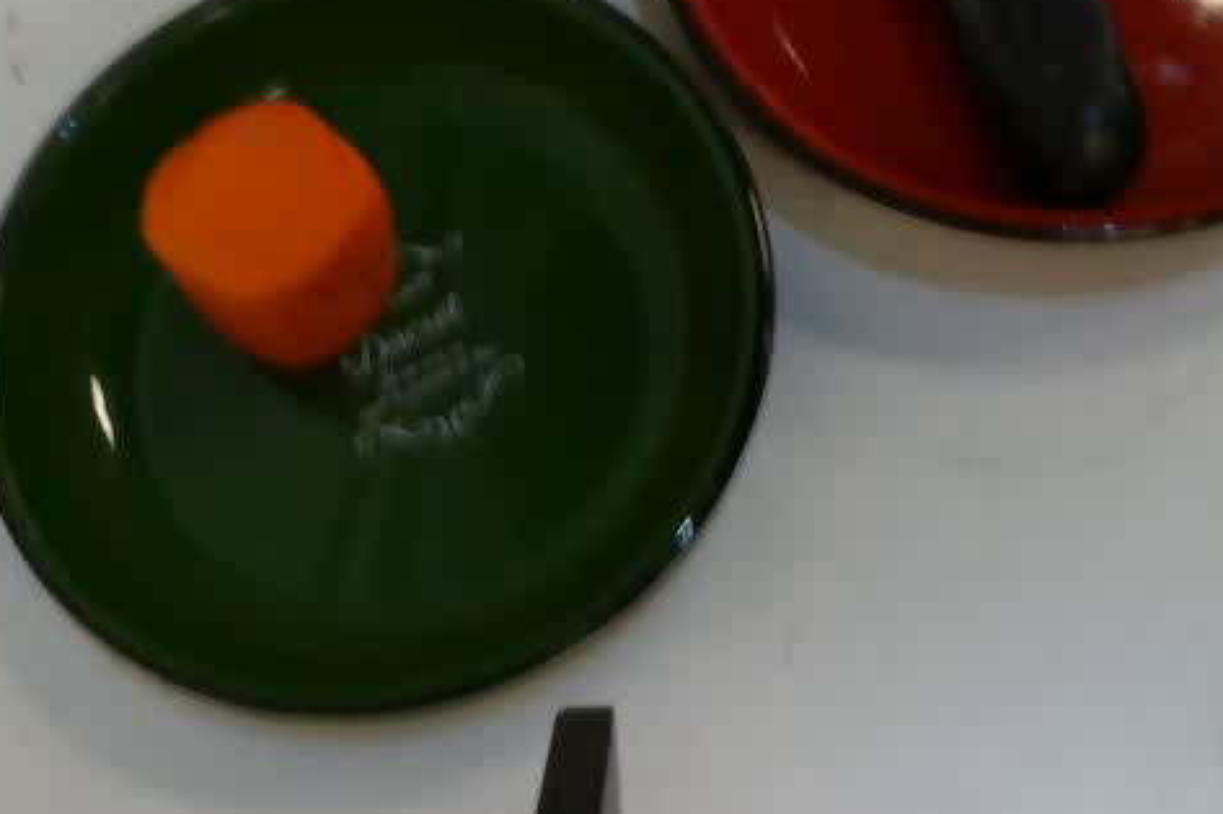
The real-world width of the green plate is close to 22.2 centimeters.
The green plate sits 44.3 centimeters from the camera.
